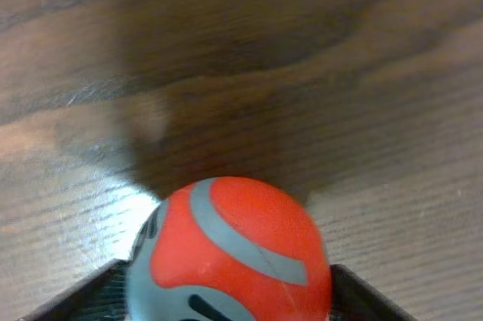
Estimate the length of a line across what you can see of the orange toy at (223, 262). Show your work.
Physical span ~ 5.2 cm
Edges: (132, 262), (326, 262)
Apparent span = 326 - 132 = 194 px
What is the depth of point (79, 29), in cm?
9.9
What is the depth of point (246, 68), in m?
0.105
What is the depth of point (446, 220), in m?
0.127
